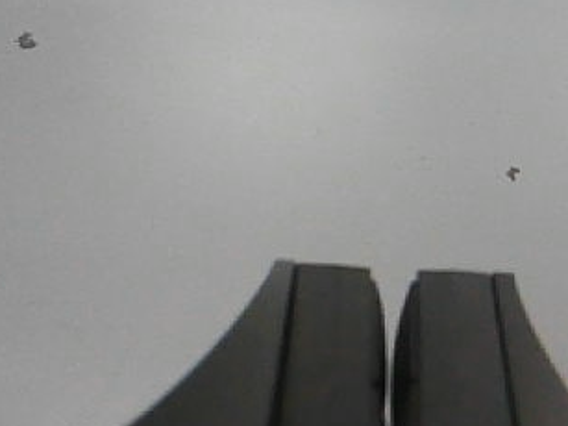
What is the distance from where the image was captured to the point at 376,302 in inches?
4.14

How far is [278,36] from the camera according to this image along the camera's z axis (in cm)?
138.6

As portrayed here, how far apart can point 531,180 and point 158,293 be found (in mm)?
526

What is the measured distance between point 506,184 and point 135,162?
1.652 feet

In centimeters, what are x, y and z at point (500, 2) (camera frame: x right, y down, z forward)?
(35.5, -34.4, 145.5)

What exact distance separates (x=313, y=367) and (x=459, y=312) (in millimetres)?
18

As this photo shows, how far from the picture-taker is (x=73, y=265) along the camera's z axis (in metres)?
1.158

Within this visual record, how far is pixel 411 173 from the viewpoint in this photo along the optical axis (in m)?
1.243

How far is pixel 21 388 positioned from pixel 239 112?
1.508 feet

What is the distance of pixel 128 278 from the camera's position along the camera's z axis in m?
1.150

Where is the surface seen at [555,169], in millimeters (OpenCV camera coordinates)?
(383, -60, 1262)

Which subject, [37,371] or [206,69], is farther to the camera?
[206,69]

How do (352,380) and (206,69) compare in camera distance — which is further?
(206,69)

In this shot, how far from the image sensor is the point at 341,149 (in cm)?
126.2

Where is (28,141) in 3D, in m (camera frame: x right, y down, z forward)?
(-0.340, -0.097, 1.263)

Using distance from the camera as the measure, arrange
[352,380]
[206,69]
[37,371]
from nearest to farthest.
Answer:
[352,380] → [37,371] → [206,69]

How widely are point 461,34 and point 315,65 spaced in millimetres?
250

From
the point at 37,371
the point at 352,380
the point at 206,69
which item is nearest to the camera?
the point at 352,380

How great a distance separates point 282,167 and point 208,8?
1.074 ft

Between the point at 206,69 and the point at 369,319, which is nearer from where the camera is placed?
the point at 369,319

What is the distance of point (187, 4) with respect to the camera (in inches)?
55.63

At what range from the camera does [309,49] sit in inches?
54.12

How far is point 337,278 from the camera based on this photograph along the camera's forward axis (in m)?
0.109
